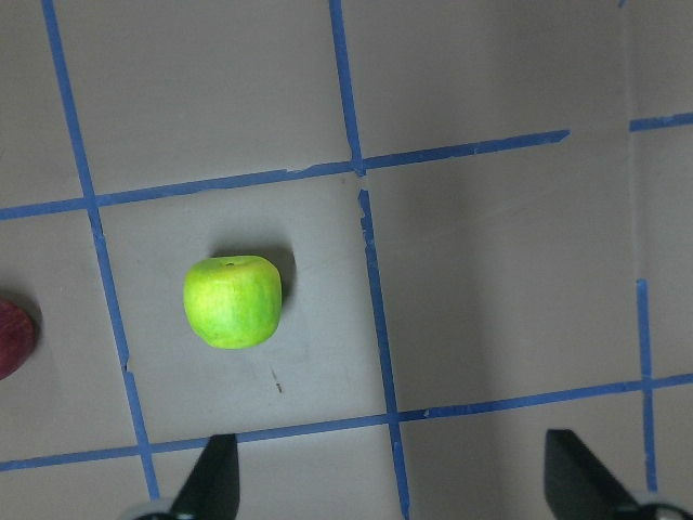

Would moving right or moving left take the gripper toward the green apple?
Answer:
Left.
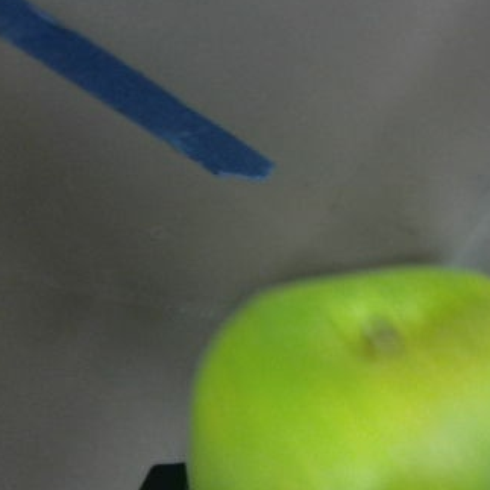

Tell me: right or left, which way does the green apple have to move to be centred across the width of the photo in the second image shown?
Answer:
Left.
